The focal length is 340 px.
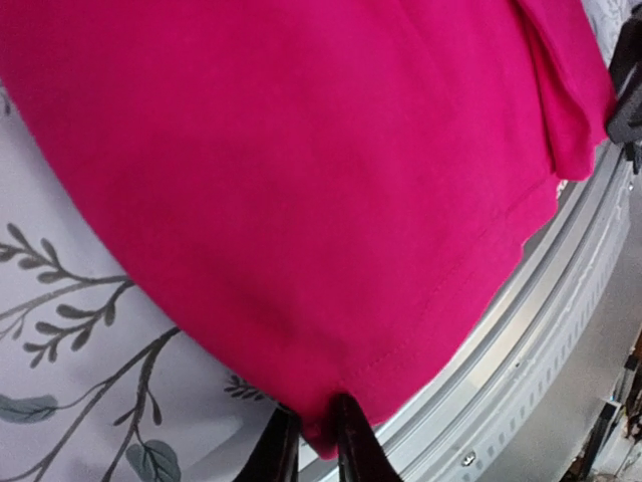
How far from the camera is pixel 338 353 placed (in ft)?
0.318

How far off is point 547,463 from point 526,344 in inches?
10.86

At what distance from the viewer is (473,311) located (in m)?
0.124

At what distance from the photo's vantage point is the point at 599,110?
0.492 feet

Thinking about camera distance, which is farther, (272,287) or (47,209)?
(272,287)

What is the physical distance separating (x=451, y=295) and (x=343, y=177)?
0.205 ft

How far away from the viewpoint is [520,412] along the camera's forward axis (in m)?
0.175

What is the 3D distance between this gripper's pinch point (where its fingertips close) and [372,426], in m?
0.027

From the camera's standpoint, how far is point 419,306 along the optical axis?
109 millimetres

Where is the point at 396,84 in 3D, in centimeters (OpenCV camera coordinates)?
(2.3, -4.3, 9.0)

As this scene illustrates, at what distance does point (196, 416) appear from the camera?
0.268 feet

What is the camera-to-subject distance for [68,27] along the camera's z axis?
0.167ft

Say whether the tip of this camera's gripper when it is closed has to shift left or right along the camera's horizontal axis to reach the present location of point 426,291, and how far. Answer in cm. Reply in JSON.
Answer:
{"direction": "right", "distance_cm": 3.6}

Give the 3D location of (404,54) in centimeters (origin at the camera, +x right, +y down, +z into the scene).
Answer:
(2.6, -5.4, 9.0)

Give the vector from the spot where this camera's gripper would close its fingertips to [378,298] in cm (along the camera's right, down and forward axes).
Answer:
(1.8, -3.3, 0.6)

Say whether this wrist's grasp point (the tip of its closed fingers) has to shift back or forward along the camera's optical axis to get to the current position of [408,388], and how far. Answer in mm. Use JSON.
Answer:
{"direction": "forward", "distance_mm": 19}

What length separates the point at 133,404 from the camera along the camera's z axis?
0.073 m

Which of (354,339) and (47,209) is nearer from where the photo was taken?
(47,209)

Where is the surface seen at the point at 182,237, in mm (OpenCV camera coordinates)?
(-30, 0, 72)

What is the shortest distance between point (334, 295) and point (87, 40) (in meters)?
0.089

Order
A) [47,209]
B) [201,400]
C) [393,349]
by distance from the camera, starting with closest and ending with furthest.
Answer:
[47,209] < [201,400] < [393,349]

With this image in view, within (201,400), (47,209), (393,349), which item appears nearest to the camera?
(47,209)

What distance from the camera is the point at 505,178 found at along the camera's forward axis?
121 millimetres

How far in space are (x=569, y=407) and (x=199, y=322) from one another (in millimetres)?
357

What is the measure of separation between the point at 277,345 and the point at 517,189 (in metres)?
0.113

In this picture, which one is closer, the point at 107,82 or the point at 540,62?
the point at 107,82

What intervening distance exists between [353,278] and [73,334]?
0.075 meters
